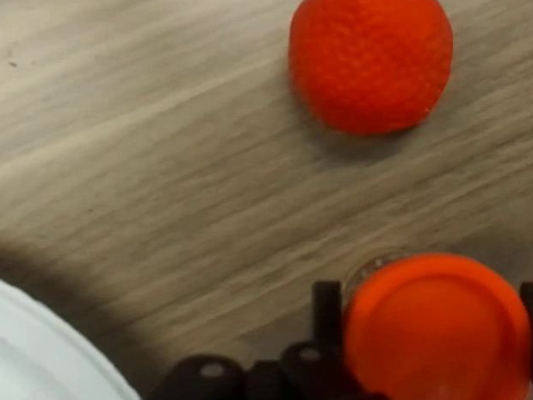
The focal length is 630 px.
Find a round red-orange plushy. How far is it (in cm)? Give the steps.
Location: (370, 51)
Opposite edges: (288, 45), (452, 59)
Span in pixels = sqrt((452 - 288)^2 + (59 - 45)^2) = 165 px
Physical span ≈ 4.3 cm
Distance from the camera = focal length * physical span / span in pixels = 630 * 4.3 / 165 = 16.4 cm
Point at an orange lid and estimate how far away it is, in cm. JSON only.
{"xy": [441, 350], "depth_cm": 15.6}
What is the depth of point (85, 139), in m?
0.20
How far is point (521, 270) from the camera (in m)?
0.21
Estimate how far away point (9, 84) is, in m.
0.19
